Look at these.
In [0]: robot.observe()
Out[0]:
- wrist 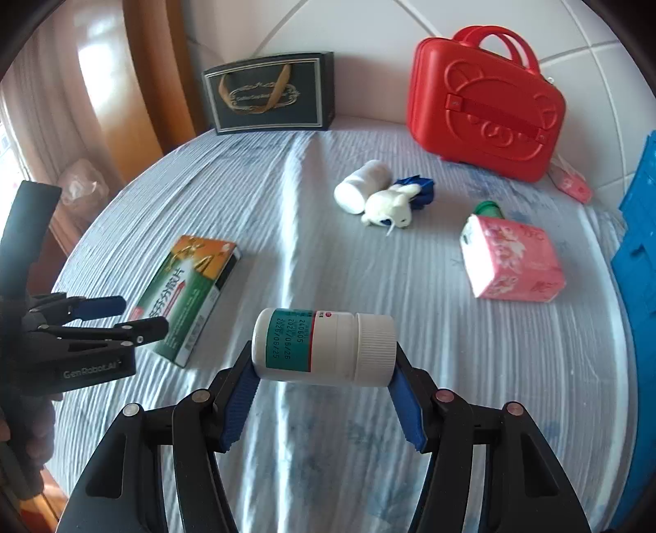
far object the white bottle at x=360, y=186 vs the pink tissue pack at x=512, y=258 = the white bottle
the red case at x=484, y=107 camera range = 0.274 m
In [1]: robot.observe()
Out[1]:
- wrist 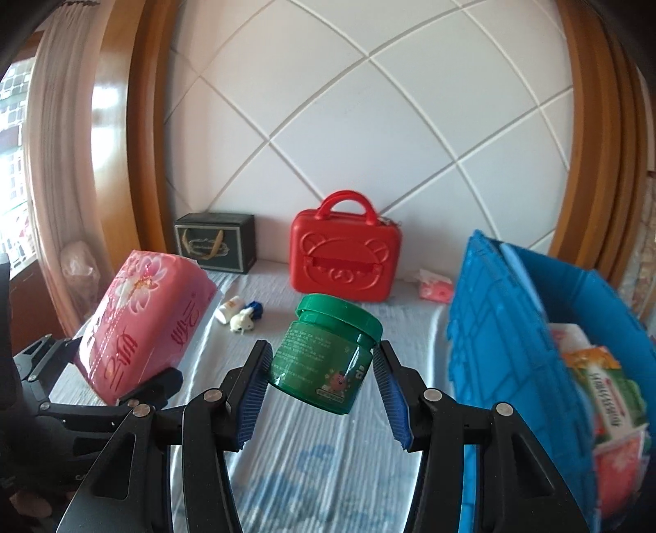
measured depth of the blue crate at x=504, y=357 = 0.225 m
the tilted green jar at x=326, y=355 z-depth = 0.093 m
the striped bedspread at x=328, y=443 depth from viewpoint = 0.369 m
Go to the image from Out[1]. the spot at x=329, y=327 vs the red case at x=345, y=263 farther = the red case at x=345, y=263
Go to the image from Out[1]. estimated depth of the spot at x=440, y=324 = 0.649 m
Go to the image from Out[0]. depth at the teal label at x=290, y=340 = 0.098 m
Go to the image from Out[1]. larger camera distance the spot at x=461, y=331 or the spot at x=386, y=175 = the spot at x=386, y=175
